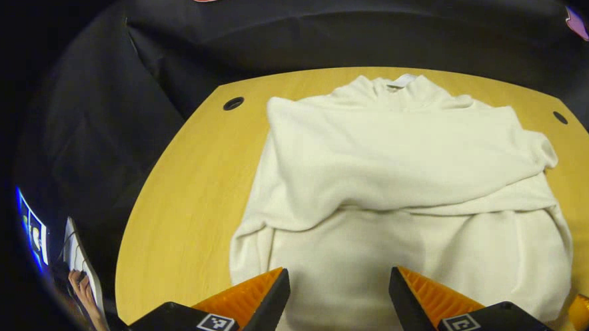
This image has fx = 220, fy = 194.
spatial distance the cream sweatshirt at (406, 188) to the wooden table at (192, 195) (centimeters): 31.3
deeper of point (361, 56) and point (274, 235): point (361, 56)
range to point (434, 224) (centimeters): 16.6
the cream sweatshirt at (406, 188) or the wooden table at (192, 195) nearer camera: cream sweatshirt
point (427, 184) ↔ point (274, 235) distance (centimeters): 16.9
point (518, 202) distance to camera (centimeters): 13.1
